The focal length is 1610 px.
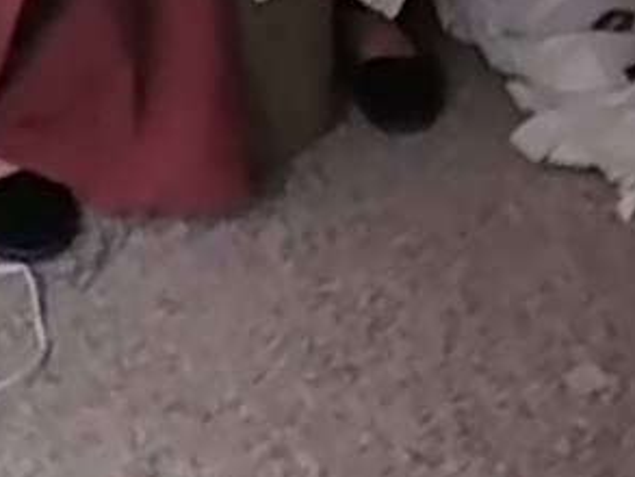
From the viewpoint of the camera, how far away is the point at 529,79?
4.972ft

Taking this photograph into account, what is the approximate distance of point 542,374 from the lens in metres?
1.288

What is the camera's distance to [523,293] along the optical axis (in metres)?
1.364

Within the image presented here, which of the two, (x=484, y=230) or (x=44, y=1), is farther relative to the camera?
(x=484, y=230)

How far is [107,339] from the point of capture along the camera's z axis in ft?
4.340

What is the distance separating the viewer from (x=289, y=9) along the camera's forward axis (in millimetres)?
1441

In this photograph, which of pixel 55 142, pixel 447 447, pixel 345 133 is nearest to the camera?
pixel 447 447

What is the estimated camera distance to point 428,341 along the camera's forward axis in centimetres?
132.0

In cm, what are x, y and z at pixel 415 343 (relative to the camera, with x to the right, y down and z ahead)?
(8.0, 8.6, 131.9)

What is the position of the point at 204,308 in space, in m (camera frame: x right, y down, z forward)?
(-0.095, 0.059, 1.352)

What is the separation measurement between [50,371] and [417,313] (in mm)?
308

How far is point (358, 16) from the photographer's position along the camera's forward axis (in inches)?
61.08

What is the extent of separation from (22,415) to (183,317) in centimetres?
16.6

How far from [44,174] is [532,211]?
43.6 centimetres

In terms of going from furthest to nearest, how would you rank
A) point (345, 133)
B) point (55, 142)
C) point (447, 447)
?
point (345, 133)
point (55, 142)
point (447, 447)

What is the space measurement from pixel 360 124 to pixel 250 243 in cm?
20.9

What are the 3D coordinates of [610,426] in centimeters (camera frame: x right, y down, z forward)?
(22.8, 14.6, 124.7)

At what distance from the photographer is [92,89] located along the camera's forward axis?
4.537 feet

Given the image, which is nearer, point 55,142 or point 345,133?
point 55,142

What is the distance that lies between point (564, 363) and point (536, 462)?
0.363ft

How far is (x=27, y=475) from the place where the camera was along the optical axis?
47.23 inches

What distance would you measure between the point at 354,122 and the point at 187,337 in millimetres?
345

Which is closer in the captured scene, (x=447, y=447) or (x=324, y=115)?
(x=447, y=447)
